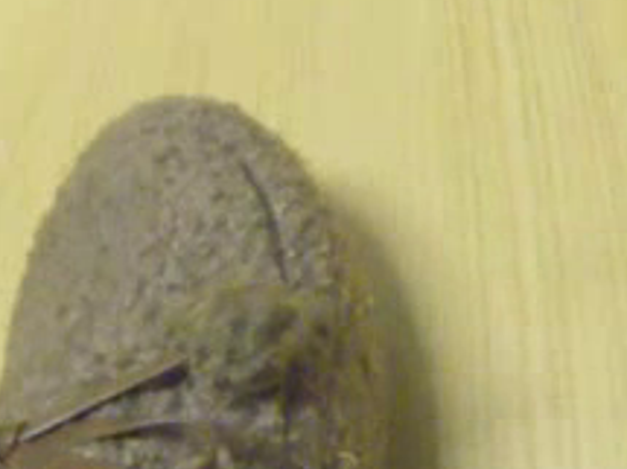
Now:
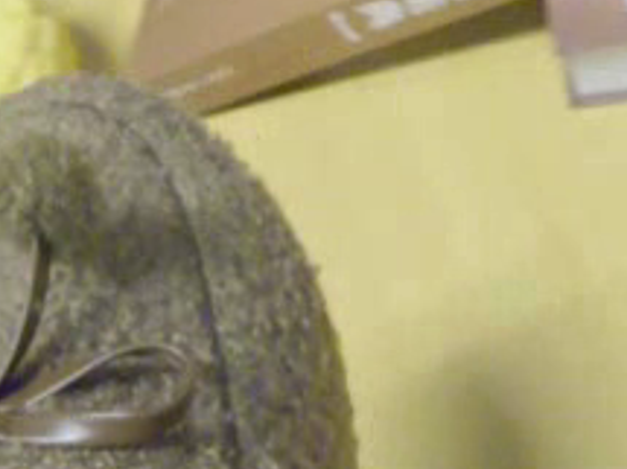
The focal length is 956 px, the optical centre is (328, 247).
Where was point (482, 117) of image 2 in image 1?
out of view
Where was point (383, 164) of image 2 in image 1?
out of view
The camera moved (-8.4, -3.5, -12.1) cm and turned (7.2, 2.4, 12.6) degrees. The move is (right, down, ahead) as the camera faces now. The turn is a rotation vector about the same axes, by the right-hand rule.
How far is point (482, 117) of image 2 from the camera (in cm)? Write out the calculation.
Same point in image 1: out of view, so can't triangulate
Depth ≈ 45.1 cm
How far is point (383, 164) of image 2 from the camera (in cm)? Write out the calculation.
Same point in image 1: out of view, so can't triangulate
Depth ≈ 45.5 cm
